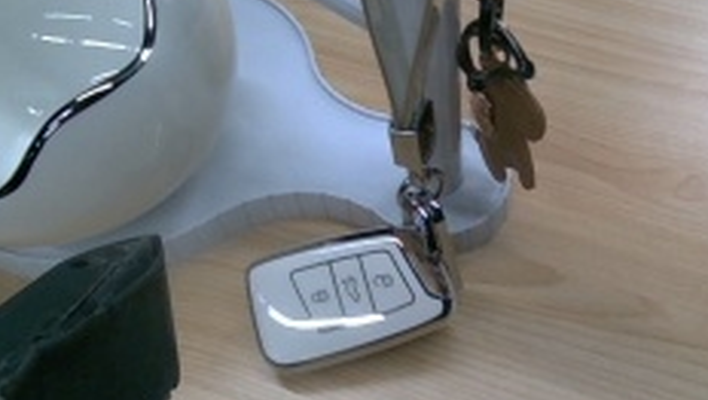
I'd like to know the width of the fob. Tell me briefly.
The fob: about 3.8 cm.
Quick question, how long is the fob? Tell me briefly.
Roughly 6.6 cm.
At what distance from the camera does the glossy bowl appear? Tell me briefly.
Roughly 25.7 cm from the viewpoint.
What depth does the camera see the fob at? Tell me briefly.
Estimated at 21.7 cm.
